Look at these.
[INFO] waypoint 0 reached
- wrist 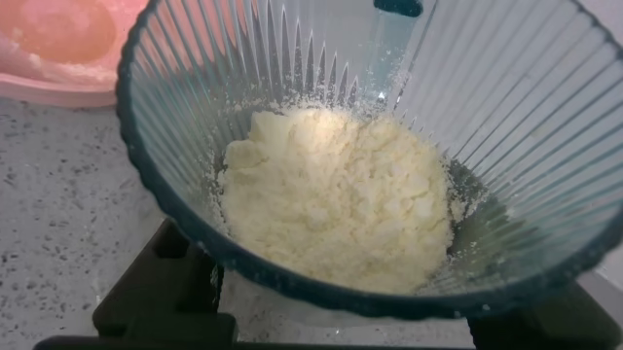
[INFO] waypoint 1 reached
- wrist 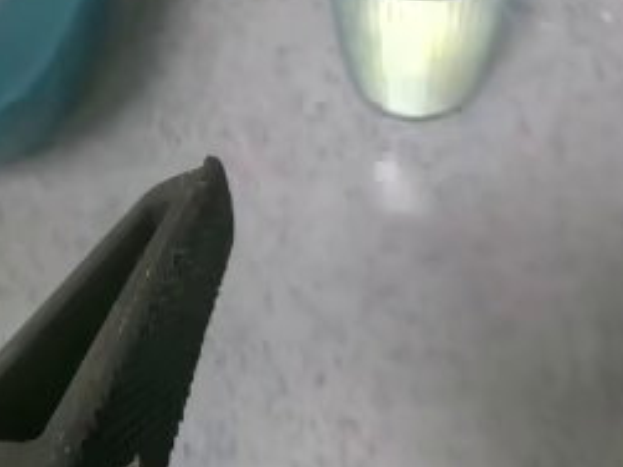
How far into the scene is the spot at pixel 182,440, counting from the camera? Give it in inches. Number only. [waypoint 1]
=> 13.9
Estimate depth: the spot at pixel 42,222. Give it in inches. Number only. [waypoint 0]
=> 6.3
